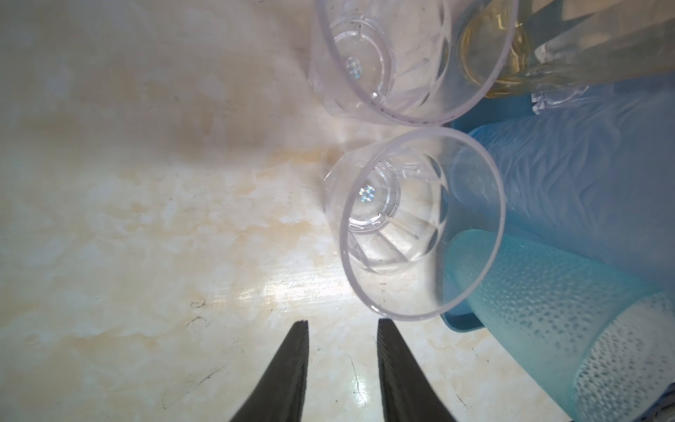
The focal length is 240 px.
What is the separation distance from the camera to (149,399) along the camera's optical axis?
0.174m

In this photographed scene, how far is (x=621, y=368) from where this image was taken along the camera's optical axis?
0.100 m

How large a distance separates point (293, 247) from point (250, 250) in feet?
0.103

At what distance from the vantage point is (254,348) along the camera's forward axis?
0.189m

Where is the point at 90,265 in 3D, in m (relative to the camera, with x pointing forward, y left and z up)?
(0.148, 0.158, -0.038)

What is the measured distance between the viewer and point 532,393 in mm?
305

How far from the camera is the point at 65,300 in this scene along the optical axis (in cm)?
14.8

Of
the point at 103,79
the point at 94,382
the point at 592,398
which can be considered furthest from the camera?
the point at 94,382

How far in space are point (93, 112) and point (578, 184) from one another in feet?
0.826

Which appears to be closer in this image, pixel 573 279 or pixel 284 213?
pixel 573 279

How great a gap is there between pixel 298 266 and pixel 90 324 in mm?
137

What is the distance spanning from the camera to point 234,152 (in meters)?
0.158

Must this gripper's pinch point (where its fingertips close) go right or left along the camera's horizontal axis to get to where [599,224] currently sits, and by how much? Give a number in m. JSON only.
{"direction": "right", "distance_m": 0.109}

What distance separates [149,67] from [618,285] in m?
0.267

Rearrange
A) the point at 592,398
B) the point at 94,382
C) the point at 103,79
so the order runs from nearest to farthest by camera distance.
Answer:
1. the point at 592,398
2. the point at 103,79
3. the point at 94,382

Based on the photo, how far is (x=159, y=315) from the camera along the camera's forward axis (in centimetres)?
16.5

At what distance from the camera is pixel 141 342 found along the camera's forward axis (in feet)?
0.541

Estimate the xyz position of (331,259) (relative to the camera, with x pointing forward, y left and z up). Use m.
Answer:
(0.192, 0.008, -0.044)

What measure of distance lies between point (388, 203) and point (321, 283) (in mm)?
82

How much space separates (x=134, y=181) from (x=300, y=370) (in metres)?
0.148

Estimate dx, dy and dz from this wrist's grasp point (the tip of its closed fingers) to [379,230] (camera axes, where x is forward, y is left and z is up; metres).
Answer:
(0.104, -0.032, 0.028)

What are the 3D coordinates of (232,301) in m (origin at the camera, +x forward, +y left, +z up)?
(0.177, 0.082, -0.071)

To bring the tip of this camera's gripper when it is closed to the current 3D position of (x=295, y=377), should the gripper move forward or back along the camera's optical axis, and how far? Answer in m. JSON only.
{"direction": "back", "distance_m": 0.024}

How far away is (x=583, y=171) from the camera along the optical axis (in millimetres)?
103

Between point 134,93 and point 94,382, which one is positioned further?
point 94,382

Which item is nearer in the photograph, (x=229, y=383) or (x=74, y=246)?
(x=74, y=246)

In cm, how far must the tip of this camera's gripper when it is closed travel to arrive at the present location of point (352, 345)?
14.0
